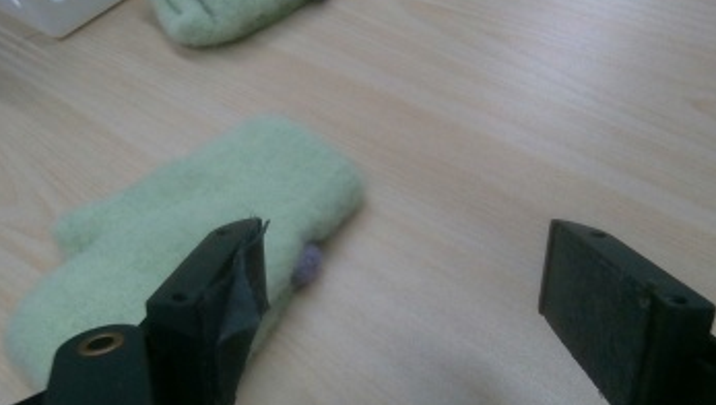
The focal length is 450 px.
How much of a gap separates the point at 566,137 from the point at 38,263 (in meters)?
0.204

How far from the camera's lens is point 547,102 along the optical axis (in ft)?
0.618

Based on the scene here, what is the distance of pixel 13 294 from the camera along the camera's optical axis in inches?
6.11

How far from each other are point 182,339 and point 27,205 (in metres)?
0.155

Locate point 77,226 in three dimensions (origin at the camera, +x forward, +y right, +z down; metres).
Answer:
(0.156, -0.098, 0.008)

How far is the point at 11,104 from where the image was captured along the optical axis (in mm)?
212

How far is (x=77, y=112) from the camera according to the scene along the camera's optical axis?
206mm

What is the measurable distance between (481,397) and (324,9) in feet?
0.657

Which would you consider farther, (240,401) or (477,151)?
(477,151)

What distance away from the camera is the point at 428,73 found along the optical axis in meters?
0.204

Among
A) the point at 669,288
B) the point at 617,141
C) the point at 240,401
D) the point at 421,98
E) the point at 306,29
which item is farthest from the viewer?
the point at 306,29

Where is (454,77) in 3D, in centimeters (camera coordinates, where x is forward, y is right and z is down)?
(20.1, 4.3, -5.6)

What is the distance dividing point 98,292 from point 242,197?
5.2 cm

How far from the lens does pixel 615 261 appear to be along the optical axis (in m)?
0.075

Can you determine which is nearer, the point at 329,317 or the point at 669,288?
the point at 669,288

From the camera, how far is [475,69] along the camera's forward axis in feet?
0.668

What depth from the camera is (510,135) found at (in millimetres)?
179

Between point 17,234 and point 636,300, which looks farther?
point 17,234

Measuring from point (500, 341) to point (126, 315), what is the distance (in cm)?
10.3

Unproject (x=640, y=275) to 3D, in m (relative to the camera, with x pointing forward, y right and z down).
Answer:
(0.071, 0.045, 0.012)

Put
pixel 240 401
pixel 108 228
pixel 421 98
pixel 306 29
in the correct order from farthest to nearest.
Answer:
pixel 306 29 → pixel 421 98 → pixel 108 228 → pixel 240 401

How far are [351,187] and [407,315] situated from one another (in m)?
0.049

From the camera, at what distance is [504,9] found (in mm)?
227
